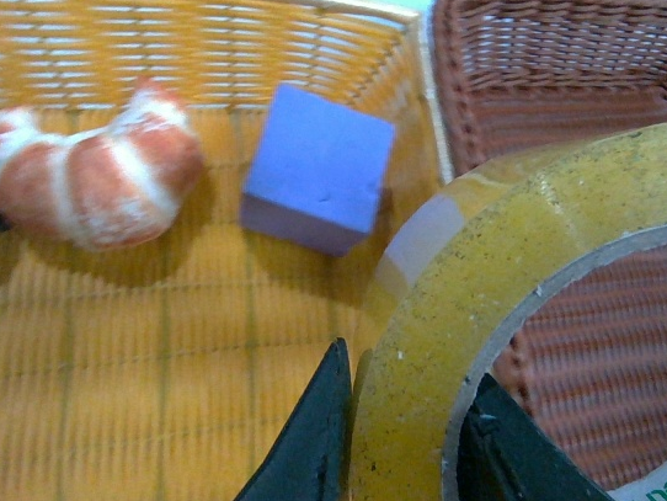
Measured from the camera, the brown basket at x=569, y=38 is 31.5 cm away.
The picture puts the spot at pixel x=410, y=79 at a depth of 26.8 cm.
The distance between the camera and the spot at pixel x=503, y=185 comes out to 7.5 cm.
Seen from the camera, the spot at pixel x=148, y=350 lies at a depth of 24.3 cm.
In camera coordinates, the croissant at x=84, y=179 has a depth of 21.3 cm.
